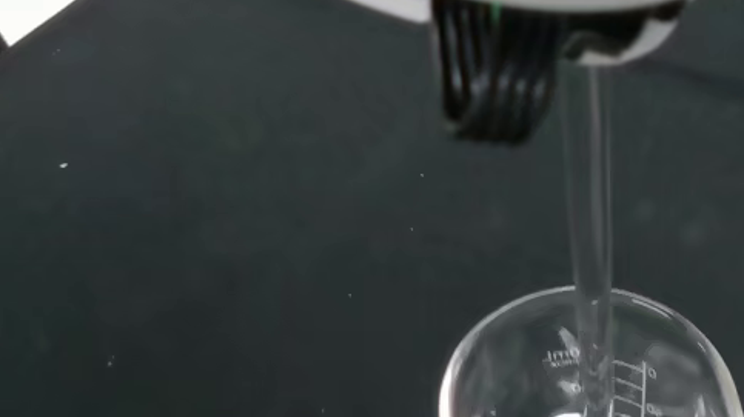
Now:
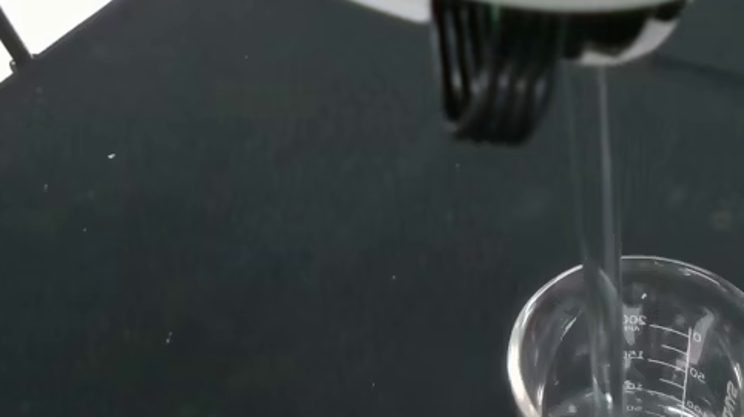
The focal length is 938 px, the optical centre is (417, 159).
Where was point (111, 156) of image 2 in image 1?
[65, 163]
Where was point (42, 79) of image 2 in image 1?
out of view
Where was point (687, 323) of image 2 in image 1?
[642, 358]
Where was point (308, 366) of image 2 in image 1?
[258, 390]
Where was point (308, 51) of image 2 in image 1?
[274, 53]
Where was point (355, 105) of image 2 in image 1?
[319, 110]
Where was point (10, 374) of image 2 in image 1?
out of view
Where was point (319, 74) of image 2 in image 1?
[284, 78]
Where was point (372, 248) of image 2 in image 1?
[330, 263]
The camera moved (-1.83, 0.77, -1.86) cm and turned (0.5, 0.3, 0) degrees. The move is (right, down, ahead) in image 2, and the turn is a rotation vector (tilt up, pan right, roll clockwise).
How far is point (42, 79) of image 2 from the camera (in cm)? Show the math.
In image 1: out of view, so can't triangulate
Depth ≈ 53.3 cm
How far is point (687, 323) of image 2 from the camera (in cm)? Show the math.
In image 1: (642, 358)
Lens distortion: small
With the camera's turn undone = (642, 358) rotated by (-0.5, -0.3, 0) degrees = (637, 366)
Shift in x = 637 - 687 = -50 px
Pixels from centre = 637 - 417 = 220 px
Depth = (focal length * move right - pixels from centre * move ahead) / shift = (938 * (-1.83) - 220 * (-1.86)) / (-50) = (-1716.54 - (-409.2)) / (-50) = -1307.34 / (-50) = 26.1 cm
